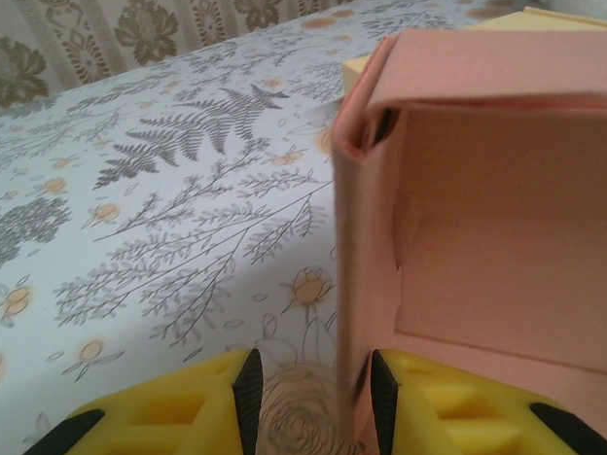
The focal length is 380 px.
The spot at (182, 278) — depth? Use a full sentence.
The distance between the lens and the spot at (182, 278) is 17.3 centimetres.
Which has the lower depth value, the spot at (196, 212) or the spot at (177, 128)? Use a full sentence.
From the camera's viewpoint, the closer of the spot at (196, 212) and the spot at (177, 128) is the spot at (196, 212).
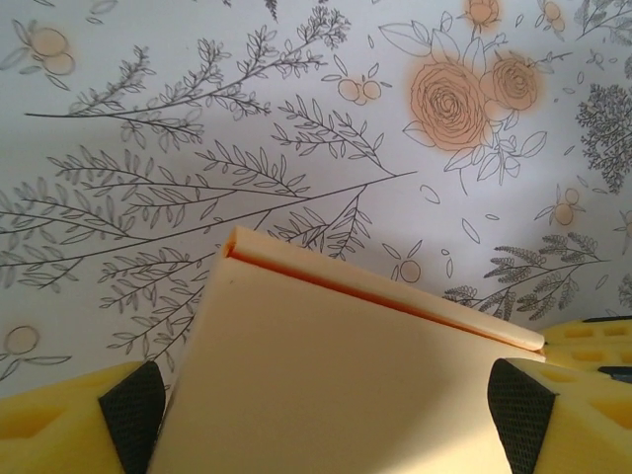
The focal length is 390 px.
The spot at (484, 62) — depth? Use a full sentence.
The distance between the lens and the spot at (484, 62) is 18.0 centimetres.
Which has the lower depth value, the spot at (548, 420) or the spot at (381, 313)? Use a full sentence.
From the camera's viewpoint, the closer of the spot at (548, 420) and the spot at (381, 313) is the spot at (548, 420).
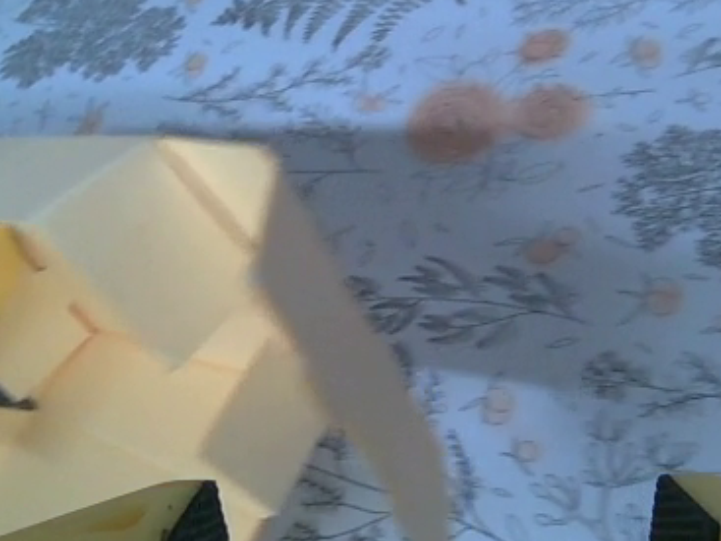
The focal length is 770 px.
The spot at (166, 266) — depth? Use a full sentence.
The distance between the lens and the spot at (166, 266) is 18.5 centimetres.
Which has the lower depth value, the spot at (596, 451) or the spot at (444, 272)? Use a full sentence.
From the camera's viewpoint, the closer of the spot at (596, 451) and the spot at (444, 272) is the spot at (596, 451).
